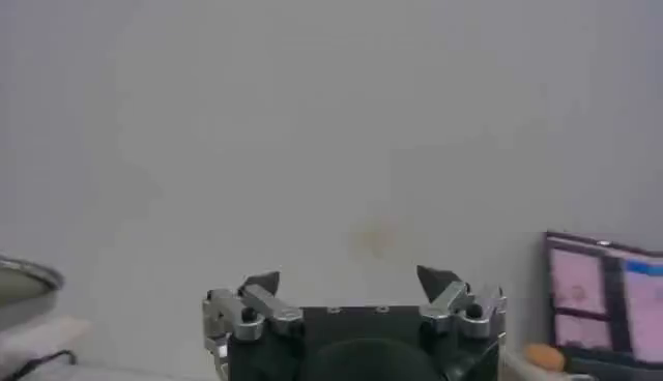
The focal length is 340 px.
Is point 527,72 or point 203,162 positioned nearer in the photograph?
point 203,162

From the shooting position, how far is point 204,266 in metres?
0.645

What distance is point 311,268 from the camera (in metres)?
0.662

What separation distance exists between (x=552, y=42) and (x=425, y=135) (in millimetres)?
365

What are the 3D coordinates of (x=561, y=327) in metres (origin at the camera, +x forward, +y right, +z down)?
(0.639, 0.437, 0.253)

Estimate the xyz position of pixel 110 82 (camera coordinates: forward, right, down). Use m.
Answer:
(0.654, -0.438, -0.221)

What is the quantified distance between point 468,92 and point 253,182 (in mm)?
487

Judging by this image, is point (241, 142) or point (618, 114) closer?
point (241, 142)

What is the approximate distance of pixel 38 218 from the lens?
2.064ft

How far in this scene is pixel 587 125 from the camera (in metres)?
0.737

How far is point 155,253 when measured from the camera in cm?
64.1

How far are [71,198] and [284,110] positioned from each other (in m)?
0.439

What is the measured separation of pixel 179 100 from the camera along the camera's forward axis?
0.661m

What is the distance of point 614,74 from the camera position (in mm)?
749

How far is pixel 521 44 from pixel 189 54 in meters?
0.703

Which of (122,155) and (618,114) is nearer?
(122,155)

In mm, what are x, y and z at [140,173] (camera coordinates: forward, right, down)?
(647, -374, -42)

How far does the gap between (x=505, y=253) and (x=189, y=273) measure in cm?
63.8

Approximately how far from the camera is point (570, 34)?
74.2 cm

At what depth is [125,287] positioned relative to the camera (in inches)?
24.83

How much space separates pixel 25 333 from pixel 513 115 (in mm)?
836
